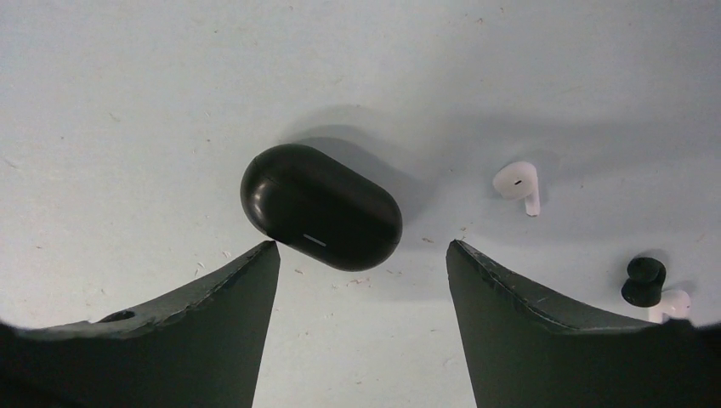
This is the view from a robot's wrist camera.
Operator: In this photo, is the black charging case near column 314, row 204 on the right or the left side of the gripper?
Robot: Left
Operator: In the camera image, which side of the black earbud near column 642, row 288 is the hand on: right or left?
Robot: Left
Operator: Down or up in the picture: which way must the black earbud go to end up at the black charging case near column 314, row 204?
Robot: Up
